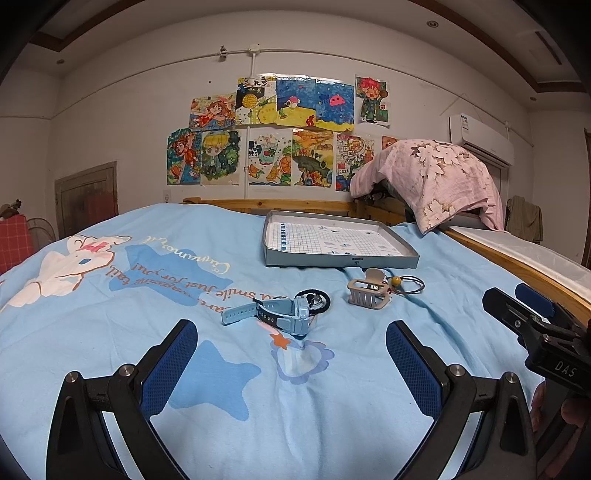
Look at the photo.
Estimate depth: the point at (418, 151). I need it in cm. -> 69.0
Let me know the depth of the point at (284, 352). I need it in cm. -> 22.8
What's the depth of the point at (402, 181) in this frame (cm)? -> 73.6
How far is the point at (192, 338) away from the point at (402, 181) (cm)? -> 84.3
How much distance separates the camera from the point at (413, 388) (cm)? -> 7.3
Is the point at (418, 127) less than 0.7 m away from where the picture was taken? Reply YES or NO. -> NO
